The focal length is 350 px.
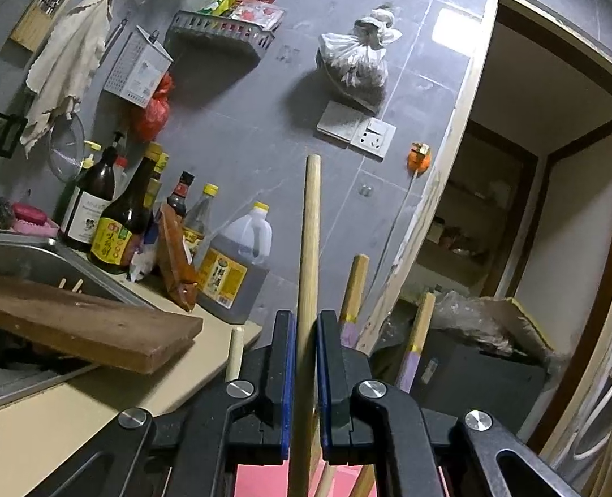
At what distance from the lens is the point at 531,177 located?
1879 mm

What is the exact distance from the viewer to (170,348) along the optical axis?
12.54 inches

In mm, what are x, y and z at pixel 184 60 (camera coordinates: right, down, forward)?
(-340, -521, 822)

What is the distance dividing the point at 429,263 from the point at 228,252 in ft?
5.347

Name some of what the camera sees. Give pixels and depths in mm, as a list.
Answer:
- wooden chopstick [309, 247]: 146 mm
- counter [34, 428]: 179 mm
- cutting board [73, 327]: 275 mm

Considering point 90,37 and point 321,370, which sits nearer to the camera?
point 321,370

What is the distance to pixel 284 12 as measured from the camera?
79.0 cm

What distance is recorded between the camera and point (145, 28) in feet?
2.109

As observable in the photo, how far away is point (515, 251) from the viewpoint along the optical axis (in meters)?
1.848

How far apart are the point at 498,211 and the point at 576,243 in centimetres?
75.5

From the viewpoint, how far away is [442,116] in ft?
2.501

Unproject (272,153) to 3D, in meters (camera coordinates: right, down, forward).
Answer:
(-0.077, -0.222, 0.791)

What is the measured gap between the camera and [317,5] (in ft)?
2.608

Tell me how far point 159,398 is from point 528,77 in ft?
6.583

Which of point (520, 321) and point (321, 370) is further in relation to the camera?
point (520, 321)

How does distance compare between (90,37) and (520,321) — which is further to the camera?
(520,321)

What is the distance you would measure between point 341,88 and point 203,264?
49.7 cm

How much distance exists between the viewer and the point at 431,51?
765 mm
